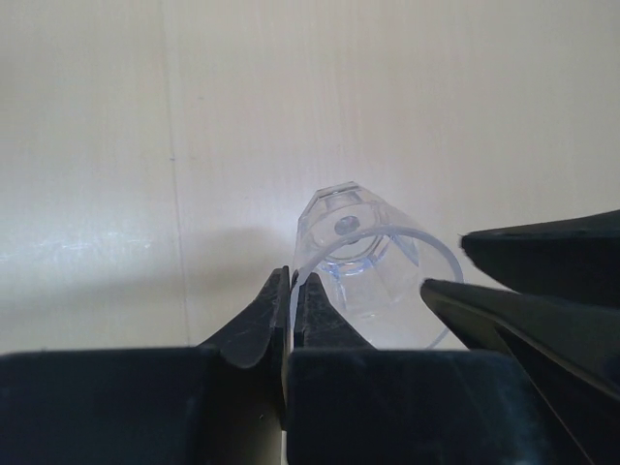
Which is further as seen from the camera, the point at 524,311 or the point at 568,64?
the point at 568,64

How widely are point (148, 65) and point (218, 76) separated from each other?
5.0 centimetres

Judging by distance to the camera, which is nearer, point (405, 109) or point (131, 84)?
point (131, 84)

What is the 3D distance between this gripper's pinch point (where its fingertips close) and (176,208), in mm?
163

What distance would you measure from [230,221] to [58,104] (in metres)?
0.14

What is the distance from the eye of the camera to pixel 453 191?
356 millimetres

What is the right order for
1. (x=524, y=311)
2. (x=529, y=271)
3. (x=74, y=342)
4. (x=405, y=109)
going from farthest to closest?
(x=405, y=109) > (x=74, y=342) > (x=529, y=271) > (x=524, y=311)

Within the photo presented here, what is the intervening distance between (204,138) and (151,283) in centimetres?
11.4

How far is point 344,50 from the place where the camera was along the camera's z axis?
0.33 m

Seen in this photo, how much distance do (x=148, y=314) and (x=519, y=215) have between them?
35.3cm

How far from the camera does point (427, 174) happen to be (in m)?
0.35

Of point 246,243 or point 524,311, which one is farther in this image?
point 246,243

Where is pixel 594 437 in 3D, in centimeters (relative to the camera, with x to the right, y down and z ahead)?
(6.1, 4.3, 8.2)

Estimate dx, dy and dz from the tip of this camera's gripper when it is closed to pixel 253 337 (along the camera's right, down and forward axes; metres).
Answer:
(-0.007, 0.006, -0.065)

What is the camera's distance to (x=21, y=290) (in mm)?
244

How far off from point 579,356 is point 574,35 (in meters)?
0.49

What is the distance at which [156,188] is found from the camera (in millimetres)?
274

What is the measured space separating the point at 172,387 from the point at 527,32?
0.49 meters

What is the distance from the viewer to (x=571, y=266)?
0.10 metres

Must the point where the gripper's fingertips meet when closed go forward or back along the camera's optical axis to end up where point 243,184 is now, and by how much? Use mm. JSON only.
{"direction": "forward", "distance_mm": 144}

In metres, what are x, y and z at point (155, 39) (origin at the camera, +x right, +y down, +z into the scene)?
(-0.117, -0.148, 0.279)

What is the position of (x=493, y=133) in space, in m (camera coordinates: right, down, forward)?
(0.180, -0.105, 0.375)

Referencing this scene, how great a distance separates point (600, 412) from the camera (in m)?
0.08

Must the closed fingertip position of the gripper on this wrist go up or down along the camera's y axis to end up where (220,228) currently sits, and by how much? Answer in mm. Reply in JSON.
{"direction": "up", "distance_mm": 24}

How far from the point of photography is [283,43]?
0.31 m

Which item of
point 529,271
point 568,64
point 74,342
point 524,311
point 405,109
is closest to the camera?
point 524,311

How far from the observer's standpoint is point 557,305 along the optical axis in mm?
84
